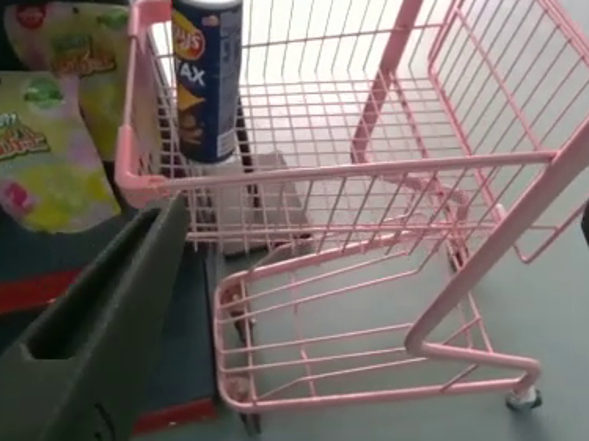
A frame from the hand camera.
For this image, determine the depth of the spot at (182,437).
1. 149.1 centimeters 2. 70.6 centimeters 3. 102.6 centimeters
3. 102.6 centimeters
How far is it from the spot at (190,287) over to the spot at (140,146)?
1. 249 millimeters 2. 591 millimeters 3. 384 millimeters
2. 591 millimeters
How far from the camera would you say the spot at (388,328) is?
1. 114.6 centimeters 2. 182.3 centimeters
1. 114.6 centimeters
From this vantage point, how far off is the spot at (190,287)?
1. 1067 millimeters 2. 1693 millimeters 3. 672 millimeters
1. 1067 millimeters
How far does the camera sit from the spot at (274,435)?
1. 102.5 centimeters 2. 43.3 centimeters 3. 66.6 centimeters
1. 102.5 centimeters
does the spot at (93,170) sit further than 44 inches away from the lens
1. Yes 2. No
2. No
